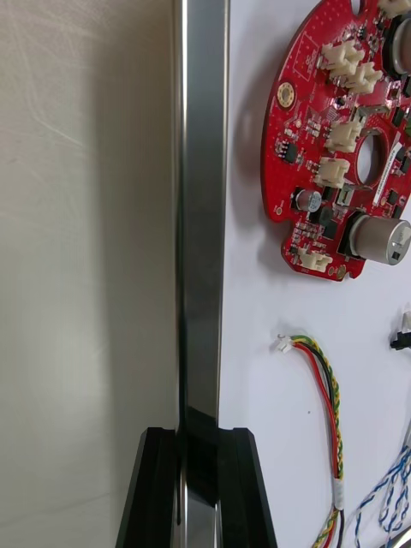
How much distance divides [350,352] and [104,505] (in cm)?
14.7

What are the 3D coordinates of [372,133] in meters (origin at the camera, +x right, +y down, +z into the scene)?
(0.074, -0.060, 0.143)

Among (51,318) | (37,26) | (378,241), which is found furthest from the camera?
(378,241)

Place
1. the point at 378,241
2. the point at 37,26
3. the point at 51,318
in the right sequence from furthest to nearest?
the point at 378,241
the point at 51,318
the point at 37,26

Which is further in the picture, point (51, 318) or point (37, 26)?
point (51, 318)

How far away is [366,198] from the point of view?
15.1cm

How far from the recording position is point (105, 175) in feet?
0.353

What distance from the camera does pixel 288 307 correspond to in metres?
0.158

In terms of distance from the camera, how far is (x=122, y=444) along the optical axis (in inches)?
5.40

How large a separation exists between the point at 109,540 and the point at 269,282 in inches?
5.28

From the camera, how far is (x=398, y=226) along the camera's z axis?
0.443ft

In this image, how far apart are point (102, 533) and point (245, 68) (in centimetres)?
19.5

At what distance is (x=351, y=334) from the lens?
7.42 inches

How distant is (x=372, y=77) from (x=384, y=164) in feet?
0.130

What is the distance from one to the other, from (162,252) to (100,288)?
25 millimetres

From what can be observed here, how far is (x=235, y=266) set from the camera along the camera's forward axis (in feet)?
0.451

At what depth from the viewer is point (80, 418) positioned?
0.127 metres

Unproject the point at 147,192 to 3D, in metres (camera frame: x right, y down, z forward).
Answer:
(-0.017, -0.027, 0.113)

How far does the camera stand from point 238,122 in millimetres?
122

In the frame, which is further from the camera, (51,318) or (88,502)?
(88,502)

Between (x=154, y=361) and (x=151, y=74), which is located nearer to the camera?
(x=151, y=74)

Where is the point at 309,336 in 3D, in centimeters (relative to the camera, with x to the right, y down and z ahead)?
(5.6, 3.2, 17.1)
